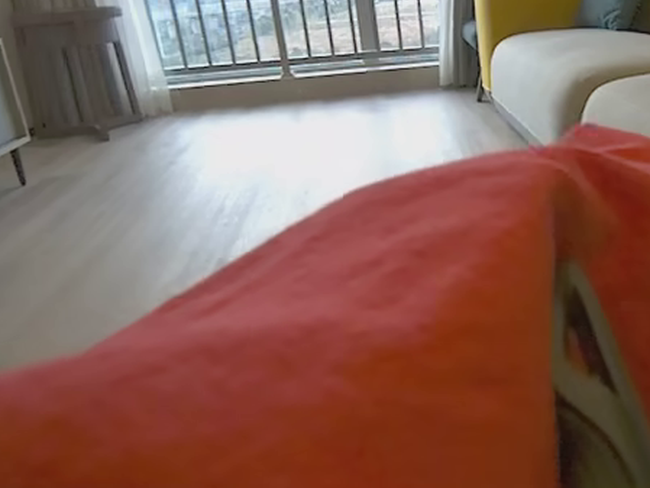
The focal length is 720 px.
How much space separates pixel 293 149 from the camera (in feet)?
9.225

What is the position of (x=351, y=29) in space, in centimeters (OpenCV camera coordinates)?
(13.4, -117.1, 392.9)

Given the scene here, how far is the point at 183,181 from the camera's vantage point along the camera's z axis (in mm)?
2624

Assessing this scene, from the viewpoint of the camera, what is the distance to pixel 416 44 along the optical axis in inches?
155.22

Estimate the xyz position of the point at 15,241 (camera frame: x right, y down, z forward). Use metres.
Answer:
(-0.825, -0.019, 2.273)

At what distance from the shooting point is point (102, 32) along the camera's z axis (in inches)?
137.94

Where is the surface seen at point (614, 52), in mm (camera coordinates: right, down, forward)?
(798, -535, 1855)

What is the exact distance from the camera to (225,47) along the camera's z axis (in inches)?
156.08

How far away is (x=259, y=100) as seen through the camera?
383.8 centimetres

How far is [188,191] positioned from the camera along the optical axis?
2476mm

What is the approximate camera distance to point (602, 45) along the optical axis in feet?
6.649

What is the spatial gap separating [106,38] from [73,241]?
163.1cm

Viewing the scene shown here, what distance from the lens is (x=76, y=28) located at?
11.478 feet
